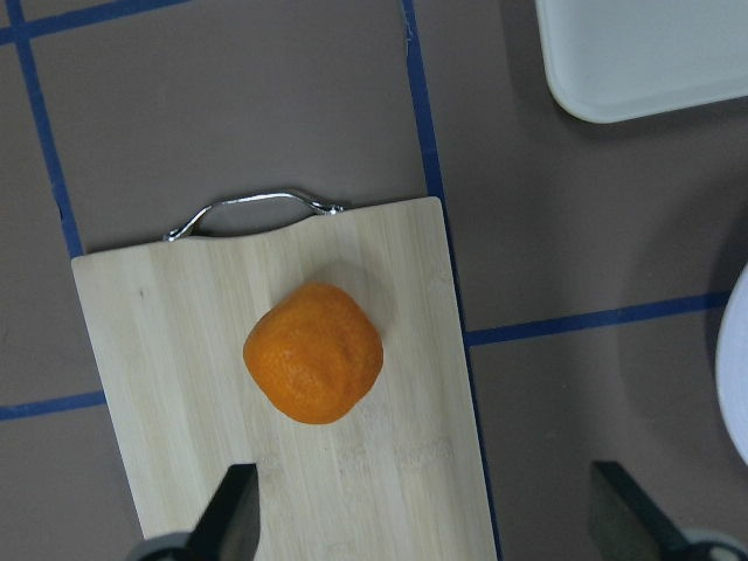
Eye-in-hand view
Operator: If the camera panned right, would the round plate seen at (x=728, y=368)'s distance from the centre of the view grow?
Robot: no
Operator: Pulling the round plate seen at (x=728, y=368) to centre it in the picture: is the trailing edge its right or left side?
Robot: right
